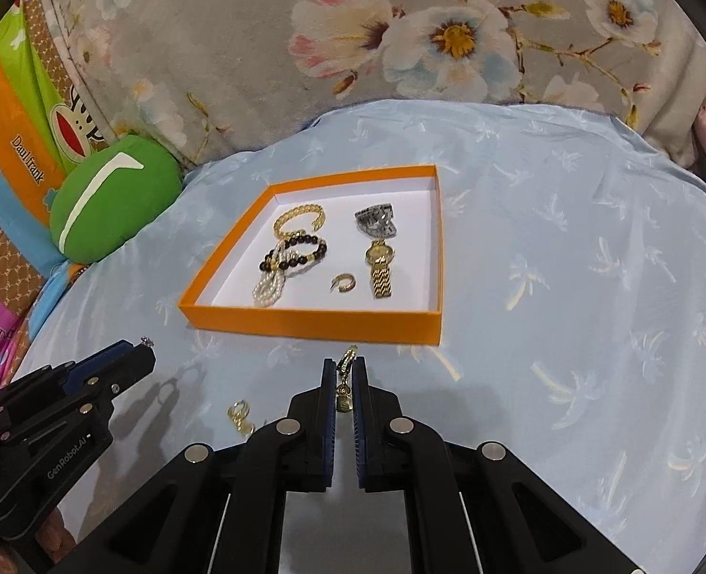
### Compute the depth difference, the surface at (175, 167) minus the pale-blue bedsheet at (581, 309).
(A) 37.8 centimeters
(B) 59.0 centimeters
(A)

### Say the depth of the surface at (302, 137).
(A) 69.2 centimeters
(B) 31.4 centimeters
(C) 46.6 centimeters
(C)

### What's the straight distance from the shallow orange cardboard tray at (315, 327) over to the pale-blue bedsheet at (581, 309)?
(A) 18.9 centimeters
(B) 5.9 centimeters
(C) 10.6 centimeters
(A)

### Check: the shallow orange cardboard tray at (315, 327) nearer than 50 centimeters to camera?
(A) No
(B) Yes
(B)

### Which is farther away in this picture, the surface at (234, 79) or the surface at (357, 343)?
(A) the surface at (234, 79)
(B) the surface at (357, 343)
(A)

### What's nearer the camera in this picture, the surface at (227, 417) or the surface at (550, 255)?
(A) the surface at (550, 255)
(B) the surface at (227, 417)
(B)

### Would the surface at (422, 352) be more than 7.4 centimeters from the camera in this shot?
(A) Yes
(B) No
(A)

